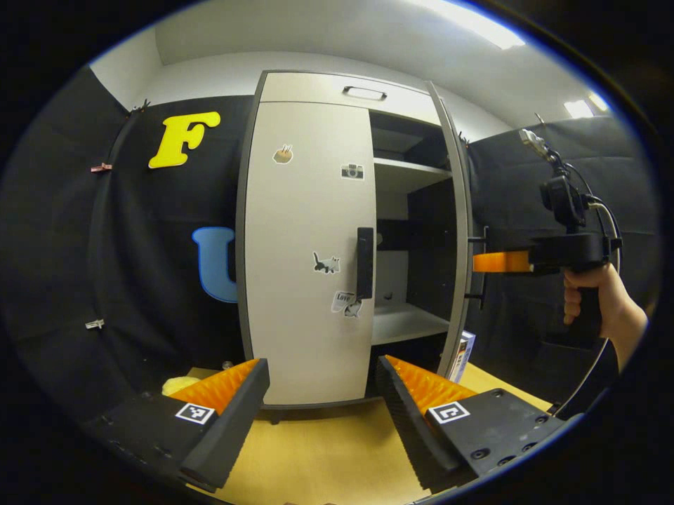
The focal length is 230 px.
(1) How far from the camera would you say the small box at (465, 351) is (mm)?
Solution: Around 550 millimeters
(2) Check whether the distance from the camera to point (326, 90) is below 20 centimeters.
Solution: No
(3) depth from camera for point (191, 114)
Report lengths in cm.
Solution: Around 63.2 centimeters
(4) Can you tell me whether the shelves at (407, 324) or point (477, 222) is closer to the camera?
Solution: The shelves at (407, 324)
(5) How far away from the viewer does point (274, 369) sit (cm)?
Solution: Around 41.8 centimeters
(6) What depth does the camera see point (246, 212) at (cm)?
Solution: Around 38.8 centimeters
